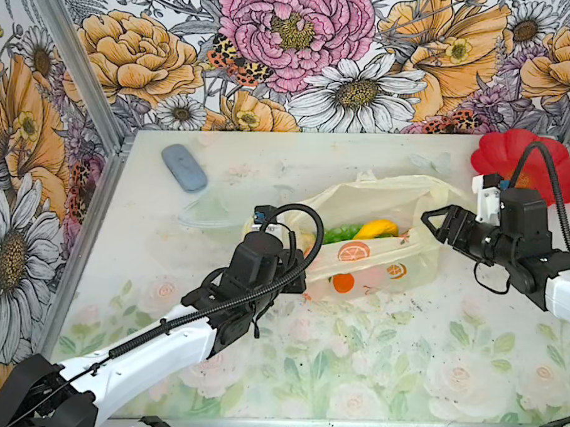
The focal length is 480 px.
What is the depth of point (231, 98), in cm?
117.9
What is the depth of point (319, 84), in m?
1.148
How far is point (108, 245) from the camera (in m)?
1.056
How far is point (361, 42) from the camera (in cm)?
106.5
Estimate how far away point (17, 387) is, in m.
0.438
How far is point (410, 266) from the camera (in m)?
0.902
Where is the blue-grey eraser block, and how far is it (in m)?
(185, 170), 1.130 m
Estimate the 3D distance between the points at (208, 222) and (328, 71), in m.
0.450
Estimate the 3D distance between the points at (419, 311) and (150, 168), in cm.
73.6
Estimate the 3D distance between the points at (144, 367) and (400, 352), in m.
0.523
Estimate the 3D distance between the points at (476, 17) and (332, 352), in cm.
75.1
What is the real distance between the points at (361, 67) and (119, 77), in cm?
57.4
